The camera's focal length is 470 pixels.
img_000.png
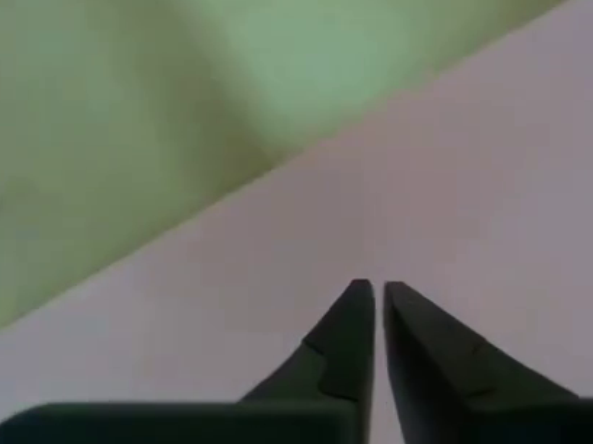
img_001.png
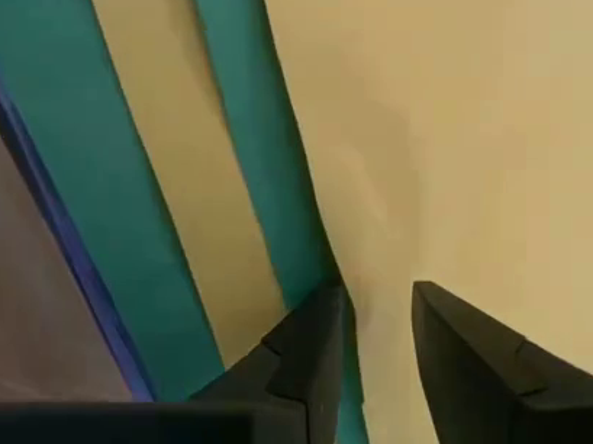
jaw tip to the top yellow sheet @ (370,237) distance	17 millimeters
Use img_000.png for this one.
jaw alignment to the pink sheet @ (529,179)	43 millimeters right, 21 millimeters up
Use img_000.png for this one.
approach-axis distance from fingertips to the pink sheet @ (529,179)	34 millimeters
